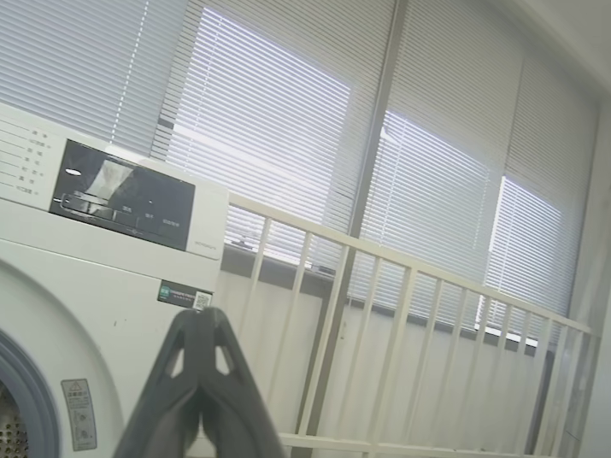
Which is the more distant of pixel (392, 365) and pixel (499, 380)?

My answer is pixel (499, 380).

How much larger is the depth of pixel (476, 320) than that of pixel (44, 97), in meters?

0.74 meters.

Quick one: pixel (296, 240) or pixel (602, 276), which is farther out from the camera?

I'd go with pixel (602, 276).

